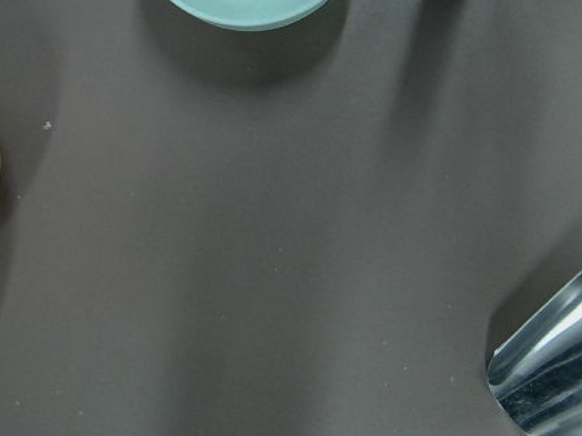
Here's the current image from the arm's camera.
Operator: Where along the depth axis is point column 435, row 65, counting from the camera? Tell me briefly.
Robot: Depth: 15.0 inches.
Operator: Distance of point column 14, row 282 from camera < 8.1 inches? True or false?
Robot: False
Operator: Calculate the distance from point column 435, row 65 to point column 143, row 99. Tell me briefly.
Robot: About 7.3 inches apart.
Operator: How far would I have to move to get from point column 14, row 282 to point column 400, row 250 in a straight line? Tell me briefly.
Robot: roughly 9.6 inches
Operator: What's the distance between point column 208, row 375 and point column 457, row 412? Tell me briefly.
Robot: Approximately 5.8 inches.
